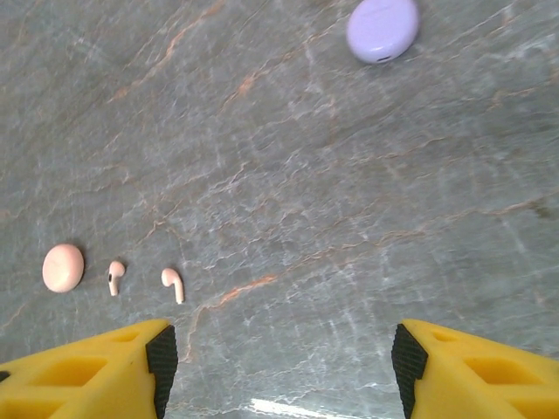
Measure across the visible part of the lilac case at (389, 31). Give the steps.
Physical size ≈ 4.8 cm
Edge pixels: (346, 31), (417, 31)
Size in the image = 417 − 346 = 71 px
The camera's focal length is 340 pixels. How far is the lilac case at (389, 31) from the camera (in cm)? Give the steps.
Distance from the camera = focal length × physical size ÷ size in the image = 340 × 4.8 ÷ 71 = 23.0 cm
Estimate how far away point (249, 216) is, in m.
0.277
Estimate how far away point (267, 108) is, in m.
0.286
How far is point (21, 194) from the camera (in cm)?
43.4
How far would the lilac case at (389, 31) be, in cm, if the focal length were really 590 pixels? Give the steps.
Distance from the camera = focal length × physical size ÷ size in the image = 590 × 4.8 ÷ 71 = 39.9 cm
